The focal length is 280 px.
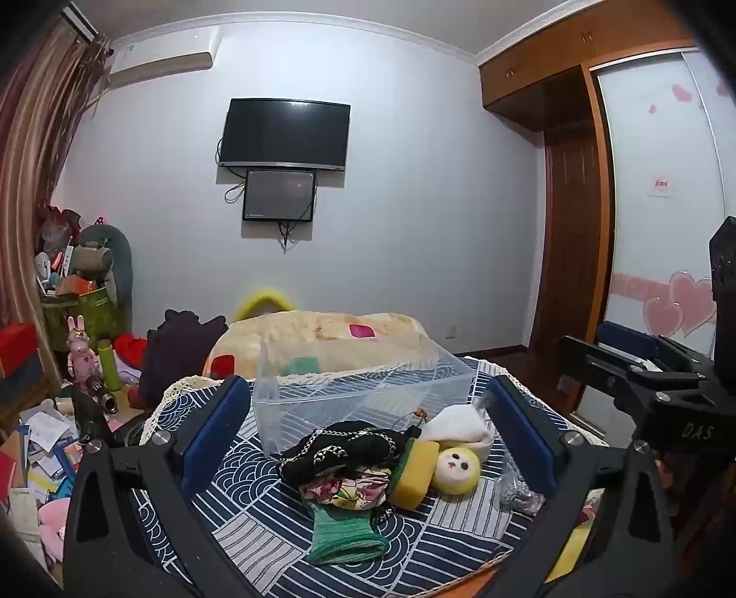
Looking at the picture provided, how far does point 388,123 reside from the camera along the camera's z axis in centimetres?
158.5

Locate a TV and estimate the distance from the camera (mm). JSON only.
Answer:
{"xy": [285, 134], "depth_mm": 1364}

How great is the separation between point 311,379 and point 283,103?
1.589 m

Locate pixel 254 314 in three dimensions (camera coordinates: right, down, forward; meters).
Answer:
(-0.670, 0.100, 1.572)

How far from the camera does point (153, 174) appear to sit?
1.218 metres

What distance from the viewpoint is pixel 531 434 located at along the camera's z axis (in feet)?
0.238

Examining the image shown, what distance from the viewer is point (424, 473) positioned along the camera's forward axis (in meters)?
0.202

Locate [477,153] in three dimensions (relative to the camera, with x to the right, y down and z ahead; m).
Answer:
(0.820, -1.077, 1.815)

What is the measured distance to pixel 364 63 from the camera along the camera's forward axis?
4.713 ft

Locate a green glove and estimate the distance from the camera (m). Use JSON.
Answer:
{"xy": [343, 529], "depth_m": 0.162}

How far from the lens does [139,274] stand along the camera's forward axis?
1310 millimetres

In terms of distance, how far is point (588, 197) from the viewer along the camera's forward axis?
1562 millimetres

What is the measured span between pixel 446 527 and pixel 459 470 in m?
0.056

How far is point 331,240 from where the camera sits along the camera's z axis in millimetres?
1651

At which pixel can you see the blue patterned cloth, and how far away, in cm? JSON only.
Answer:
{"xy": [258, 520], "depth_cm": 17.7}

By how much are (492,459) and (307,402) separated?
212 mm

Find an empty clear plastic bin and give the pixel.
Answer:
(359, 391)

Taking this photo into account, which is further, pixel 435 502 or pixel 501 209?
pixel 501 209

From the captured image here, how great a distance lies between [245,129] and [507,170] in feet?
6.312

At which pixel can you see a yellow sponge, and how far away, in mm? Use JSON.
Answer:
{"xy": [414, 472], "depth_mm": 202}

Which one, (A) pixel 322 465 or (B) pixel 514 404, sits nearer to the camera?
(B) pixel 514 404

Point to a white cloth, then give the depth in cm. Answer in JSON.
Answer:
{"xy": [456, 426], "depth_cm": 25.9}

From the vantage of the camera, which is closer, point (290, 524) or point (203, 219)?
point (290, 524)
